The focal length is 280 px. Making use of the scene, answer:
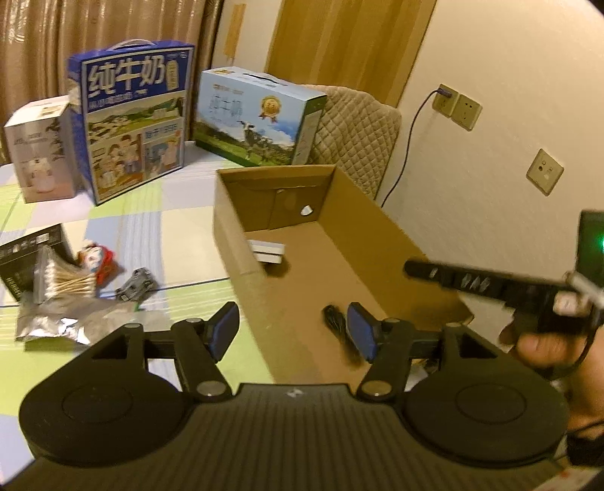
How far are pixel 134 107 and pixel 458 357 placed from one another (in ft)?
1.748

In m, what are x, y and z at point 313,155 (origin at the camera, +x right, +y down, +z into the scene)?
(0.055, -0.243, 0.797)

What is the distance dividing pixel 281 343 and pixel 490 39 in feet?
2.987

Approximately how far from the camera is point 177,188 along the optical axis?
21.08 inches

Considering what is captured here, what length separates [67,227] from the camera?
1.266ft

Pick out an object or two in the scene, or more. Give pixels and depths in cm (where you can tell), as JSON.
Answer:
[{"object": "white square case", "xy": [268, 252], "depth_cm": 39.9}, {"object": "coiled black cable", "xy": [335, 325]}, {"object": "silver foil bag", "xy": [57, 325]}, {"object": "open cardboard box", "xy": [381, 242], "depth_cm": 41.4}, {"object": "small red toy", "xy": [100, 263], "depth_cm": 32.2}, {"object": "black clip", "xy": [136, 289], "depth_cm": 33.6}]

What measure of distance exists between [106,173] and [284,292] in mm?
383

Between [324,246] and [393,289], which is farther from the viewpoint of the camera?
[324,246]

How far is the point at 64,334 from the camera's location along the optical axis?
227mm

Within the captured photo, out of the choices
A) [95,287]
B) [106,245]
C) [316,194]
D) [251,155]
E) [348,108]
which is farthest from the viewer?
[348,108]

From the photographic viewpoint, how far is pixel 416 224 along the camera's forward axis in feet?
2.967

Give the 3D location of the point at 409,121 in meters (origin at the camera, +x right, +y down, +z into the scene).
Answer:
(0.396, -0.406, 0.856)

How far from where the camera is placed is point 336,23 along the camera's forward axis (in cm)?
59.4

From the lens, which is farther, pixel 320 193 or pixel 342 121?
pixel 342 121

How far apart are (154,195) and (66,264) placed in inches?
9.95

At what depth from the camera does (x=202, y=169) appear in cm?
60.3

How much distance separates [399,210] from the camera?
0.967m

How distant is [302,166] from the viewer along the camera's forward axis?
1.461 ft
